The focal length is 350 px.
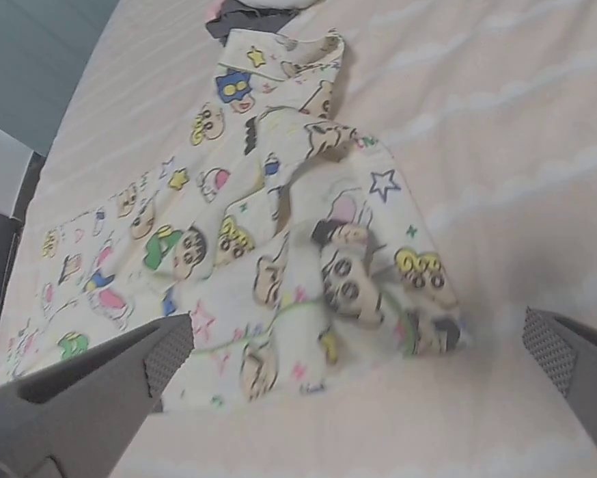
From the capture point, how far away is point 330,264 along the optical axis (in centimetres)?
19.4

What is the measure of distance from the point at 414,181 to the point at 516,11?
19.2 centimetres

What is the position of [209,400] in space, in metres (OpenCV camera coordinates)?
(-0.063, 0.114, 0.248)

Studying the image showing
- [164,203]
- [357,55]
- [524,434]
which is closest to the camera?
[524,434]

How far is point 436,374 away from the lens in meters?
0.202

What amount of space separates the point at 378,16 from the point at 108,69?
0.663 m

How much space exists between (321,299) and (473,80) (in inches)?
8.19

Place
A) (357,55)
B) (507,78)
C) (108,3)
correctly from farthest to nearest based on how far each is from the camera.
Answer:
(108,3), (357,55), (507,78)

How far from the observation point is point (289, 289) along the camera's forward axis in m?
0.196

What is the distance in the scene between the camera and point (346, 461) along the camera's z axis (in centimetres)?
21.4

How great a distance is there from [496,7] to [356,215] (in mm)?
238

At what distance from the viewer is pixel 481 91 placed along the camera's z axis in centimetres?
23.6

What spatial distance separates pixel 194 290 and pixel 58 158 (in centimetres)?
59.9

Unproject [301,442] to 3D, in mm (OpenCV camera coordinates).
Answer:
(-1, 135, 231)

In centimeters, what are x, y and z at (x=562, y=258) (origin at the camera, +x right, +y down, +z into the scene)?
(15.5, 2.0, 18.0)

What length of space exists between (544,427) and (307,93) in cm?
28.8

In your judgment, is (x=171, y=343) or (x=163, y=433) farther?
(x=163, y=433)

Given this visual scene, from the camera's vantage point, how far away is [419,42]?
0.926 feet

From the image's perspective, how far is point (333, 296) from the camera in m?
0.185

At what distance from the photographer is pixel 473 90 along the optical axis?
0.240 meters

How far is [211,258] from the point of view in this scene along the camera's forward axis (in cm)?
30.3

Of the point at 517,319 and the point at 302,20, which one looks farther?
the point at 302,20

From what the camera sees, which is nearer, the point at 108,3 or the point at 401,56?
the point at 401,56
